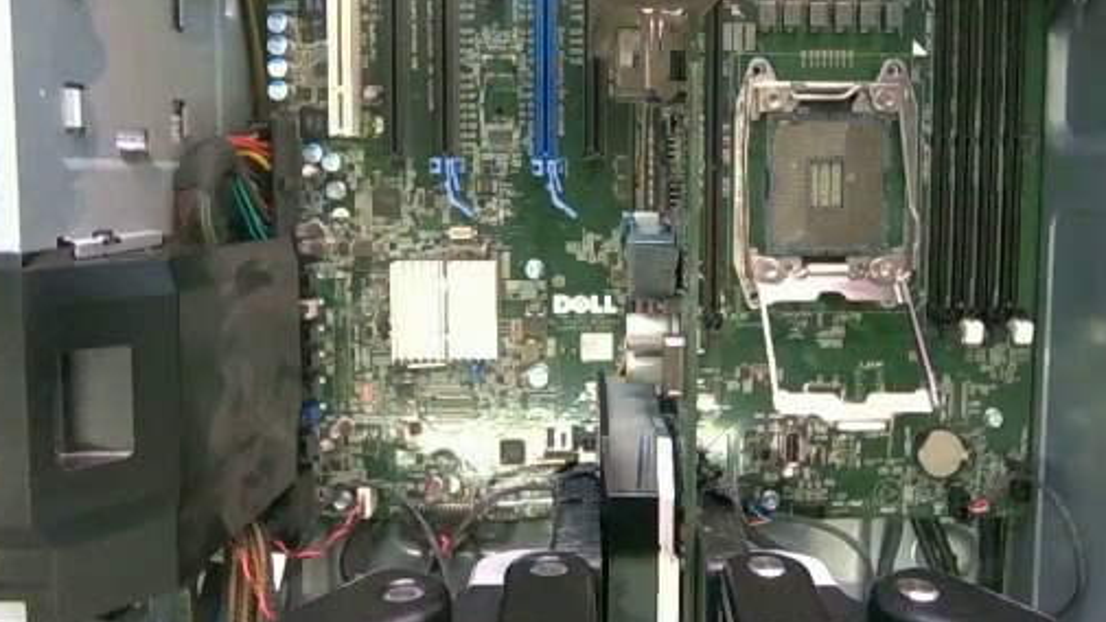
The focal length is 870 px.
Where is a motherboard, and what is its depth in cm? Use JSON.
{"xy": [515, 220], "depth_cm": 35.8}
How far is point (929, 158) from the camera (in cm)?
35.6
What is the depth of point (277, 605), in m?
0.315
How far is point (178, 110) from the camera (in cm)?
29.9
